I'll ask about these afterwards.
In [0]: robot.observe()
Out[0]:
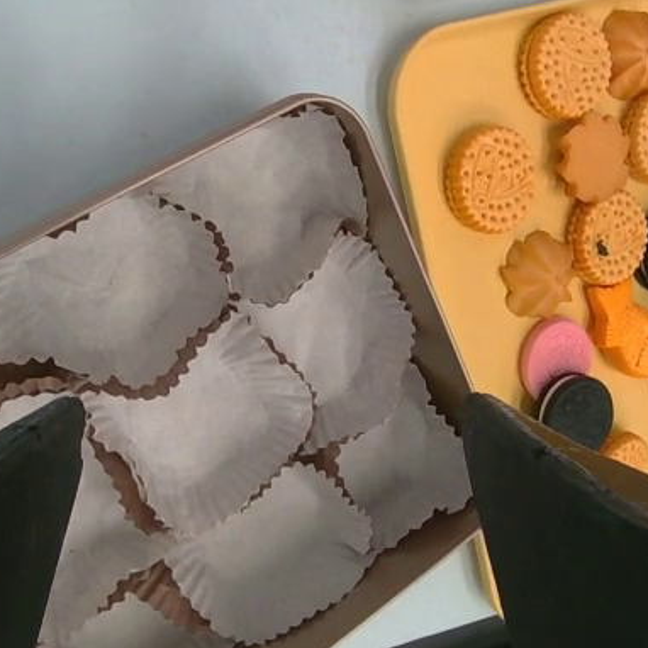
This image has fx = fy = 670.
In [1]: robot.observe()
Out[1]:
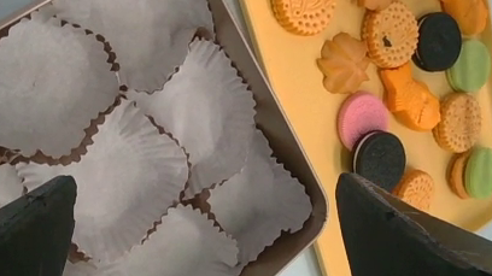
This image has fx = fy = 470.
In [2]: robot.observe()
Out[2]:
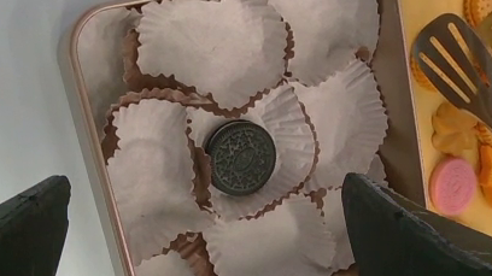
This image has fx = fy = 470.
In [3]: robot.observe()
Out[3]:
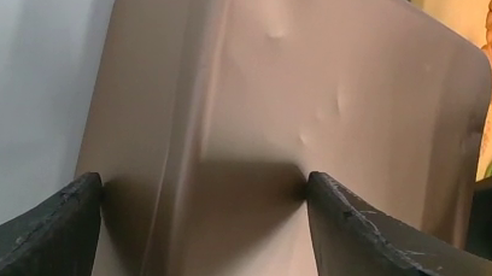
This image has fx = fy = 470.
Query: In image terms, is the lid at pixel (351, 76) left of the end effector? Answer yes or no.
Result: no
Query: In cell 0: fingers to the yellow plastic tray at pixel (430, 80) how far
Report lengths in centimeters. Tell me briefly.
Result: About 20.1 cm straight-line.
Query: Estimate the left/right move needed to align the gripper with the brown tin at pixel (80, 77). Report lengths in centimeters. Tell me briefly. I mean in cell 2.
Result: Around 5.3 cm left.
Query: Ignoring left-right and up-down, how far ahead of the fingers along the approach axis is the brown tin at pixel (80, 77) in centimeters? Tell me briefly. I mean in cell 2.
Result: 6.4 cm forward.
